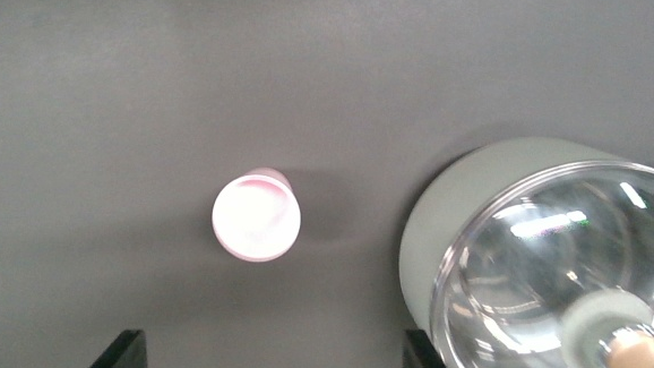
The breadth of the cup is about 7.9 cm.
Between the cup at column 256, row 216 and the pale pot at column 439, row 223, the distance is 16.3 cm.
